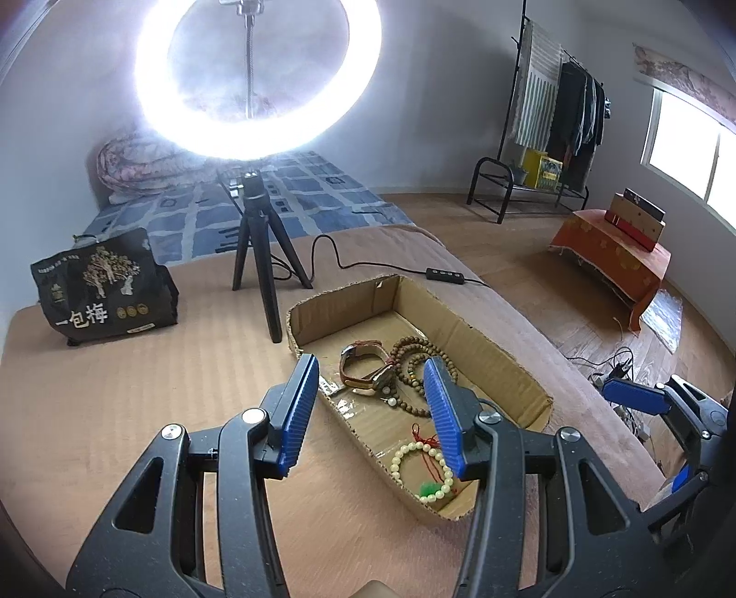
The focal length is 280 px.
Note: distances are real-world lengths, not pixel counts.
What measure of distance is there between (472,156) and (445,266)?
184.2cm

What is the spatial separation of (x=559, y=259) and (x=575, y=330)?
0.671m

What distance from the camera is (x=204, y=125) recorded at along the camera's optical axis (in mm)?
214

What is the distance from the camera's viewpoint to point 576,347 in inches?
32.89

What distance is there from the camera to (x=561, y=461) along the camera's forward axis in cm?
5.4

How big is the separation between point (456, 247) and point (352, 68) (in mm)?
1184

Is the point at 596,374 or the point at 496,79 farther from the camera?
the point at 496,79

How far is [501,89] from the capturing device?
162.2 cm

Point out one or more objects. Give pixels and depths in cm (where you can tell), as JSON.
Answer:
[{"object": "open cardboard box", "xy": [482, 344], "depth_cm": 29.3}, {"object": "brown-strap watch", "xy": [363, 368], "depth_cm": 31.0}, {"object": "black printed bag", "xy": [101, 285]}, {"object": "clothes rack", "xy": [551, 138], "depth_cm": 172.1}, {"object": "black tripod", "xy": [257, 248], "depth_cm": 31.1}]

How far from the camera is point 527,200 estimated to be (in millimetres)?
2223

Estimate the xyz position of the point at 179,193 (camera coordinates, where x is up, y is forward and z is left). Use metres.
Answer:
(0.332, 0.769, 0.645)

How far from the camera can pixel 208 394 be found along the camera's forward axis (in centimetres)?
26.2

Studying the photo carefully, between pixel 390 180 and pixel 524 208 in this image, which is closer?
pixel 390 180

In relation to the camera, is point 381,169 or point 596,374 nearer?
point 596,374

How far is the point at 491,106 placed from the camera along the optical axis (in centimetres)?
169.5

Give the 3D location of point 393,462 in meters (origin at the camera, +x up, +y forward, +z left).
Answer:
(-0.156, 0.223, -0.023)

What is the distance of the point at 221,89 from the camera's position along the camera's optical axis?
0.670ft

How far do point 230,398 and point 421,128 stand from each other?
6.151 ft
